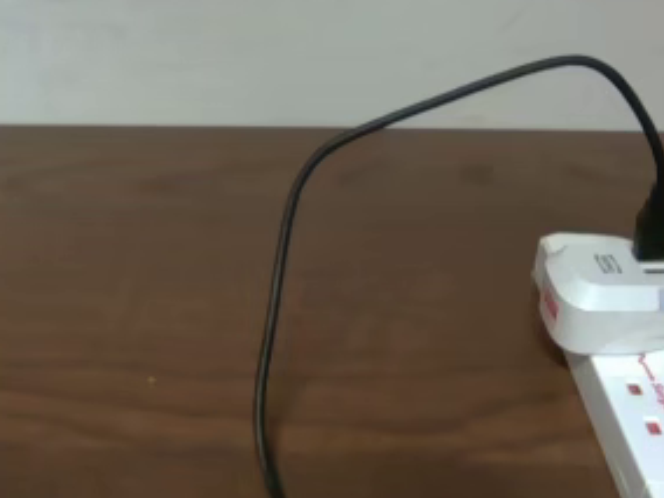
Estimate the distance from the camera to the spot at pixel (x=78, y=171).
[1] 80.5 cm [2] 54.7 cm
[2] 54.7 cm
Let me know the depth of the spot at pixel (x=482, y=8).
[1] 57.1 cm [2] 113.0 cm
[1] 57.1 cm
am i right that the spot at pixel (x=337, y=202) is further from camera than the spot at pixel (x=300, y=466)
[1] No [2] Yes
[2] Yes
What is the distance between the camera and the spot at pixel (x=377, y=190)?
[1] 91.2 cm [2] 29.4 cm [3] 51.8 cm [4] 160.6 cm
[3] 51.8 cm
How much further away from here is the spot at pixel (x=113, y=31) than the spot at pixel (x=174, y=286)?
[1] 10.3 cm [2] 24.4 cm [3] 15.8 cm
[3] 15.8 cm
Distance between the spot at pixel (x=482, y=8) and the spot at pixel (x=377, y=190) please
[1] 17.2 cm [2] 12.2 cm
[1] 17.2 cm
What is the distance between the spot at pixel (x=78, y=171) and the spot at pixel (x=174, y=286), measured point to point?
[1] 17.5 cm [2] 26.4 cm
[1] 17.5 cm
